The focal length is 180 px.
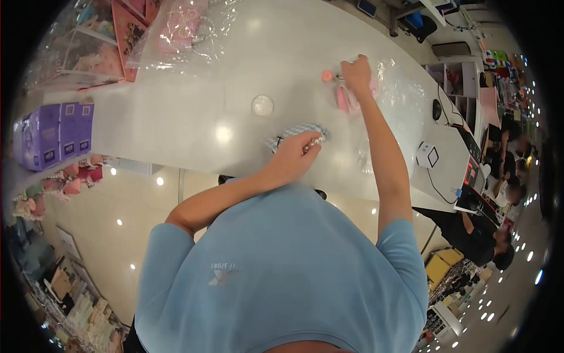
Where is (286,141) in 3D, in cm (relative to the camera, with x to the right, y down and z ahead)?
(1.6, -7.9, 33.2)

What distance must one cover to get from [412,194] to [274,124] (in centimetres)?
65.0

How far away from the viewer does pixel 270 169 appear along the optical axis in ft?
1.11

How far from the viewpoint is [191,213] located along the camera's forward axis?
0.33 m

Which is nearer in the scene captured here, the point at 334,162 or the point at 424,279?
the point at 424,279

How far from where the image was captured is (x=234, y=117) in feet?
1.56

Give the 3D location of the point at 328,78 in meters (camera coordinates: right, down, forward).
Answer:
(0.151, -0.314, 0.463)

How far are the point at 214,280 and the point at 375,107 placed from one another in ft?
1.47

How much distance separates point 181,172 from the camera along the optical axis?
1.33 m

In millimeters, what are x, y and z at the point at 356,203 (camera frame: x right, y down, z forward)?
(613, 151, 1314)

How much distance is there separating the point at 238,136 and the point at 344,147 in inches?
13.57

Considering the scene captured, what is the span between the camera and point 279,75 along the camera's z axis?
46.1 cm

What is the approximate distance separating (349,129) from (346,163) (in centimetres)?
12.0

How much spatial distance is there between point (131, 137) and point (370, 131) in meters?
0.67

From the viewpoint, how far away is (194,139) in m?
0.47

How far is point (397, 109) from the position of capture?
0.57m

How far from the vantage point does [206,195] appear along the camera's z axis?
0.34 meters

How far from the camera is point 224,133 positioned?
482 millimetres

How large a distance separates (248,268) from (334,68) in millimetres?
620
